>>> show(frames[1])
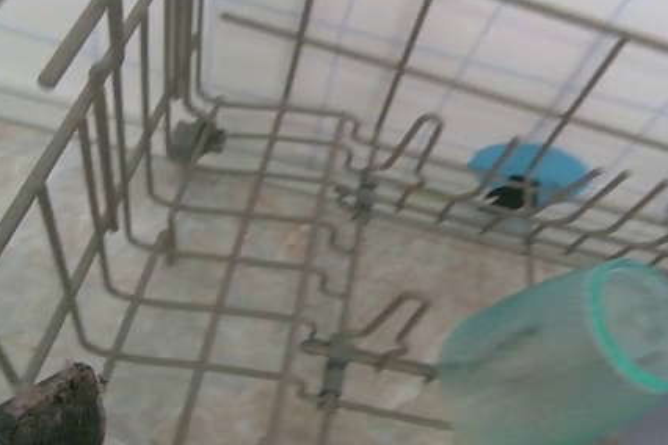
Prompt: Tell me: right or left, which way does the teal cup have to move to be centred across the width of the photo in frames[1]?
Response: Left

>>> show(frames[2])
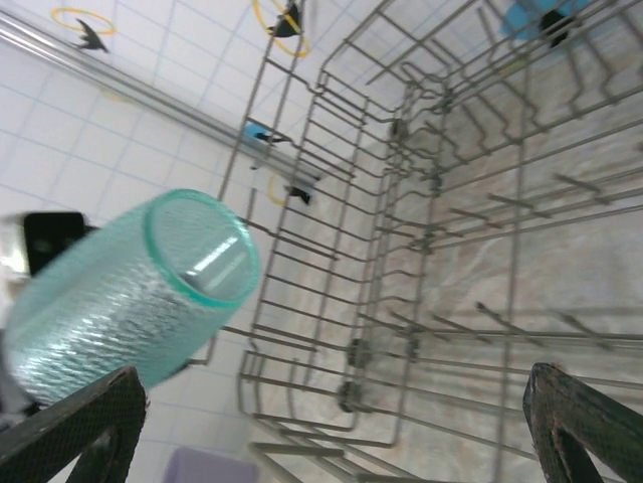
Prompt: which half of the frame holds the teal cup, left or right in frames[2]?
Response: Left

